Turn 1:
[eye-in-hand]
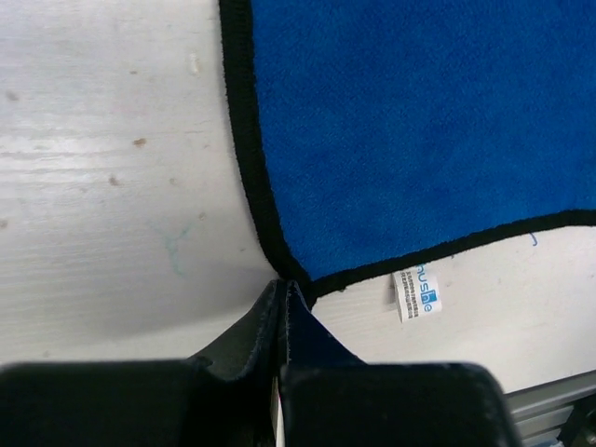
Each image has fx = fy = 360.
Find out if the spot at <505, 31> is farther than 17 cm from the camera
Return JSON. {"value": false}
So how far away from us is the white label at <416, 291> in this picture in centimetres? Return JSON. {"value_cm": 17.7}
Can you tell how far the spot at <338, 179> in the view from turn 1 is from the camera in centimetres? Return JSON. {"value_cm": 13.5}
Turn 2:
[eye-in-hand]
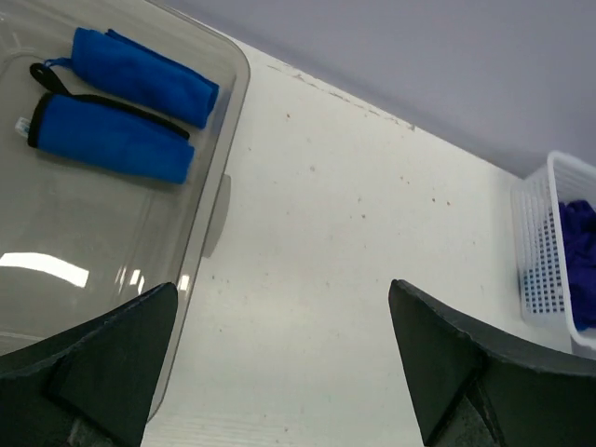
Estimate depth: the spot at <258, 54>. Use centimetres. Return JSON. {"value_cm": 54.5}
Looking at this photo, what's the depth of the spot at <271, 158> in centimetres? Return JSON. {"value_cm": 51.4}
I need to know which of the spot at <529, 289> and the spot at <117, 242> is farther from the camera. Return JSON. {"value": "spot at <529, 289>"}
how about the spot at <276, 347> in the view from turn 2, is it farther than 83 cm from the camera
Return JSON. {"value": false}
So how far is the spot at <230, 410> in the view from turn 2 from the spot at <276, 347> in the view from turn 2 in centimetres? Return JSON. {"value_cm": 8.7}
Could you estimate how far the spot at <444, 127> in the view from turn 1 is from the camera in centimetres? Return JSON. {"value_cm": 13.6}
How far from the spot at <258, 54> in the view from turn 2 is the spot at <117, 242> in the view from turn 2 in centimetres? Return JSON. {"value_cm": 34.3}
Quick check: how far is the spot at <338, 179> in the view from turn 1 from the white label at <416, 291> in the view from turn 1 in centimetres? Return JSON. {"value_cm": 7.7}
